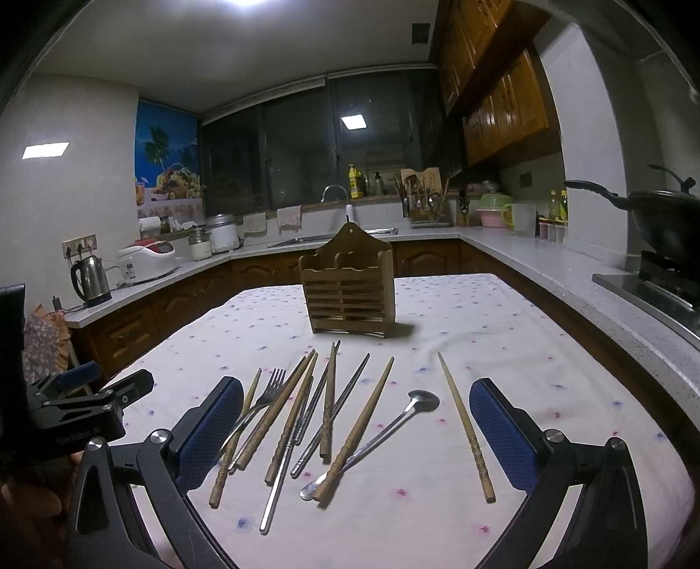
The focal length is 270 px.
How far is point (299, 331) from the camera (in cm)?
49.1
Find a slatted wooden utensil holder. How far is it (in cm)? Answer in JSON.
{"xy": [348, 289], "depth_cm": 42.8}
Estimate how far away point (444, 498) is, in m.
0.16
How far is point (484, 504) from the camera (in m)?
0.14
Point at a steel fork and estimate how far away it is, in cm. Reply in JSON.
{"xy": [263, 396], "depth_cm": 30.5}
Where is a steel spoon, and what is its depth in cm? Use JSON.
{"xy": [394, 423], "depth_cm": 24.7}
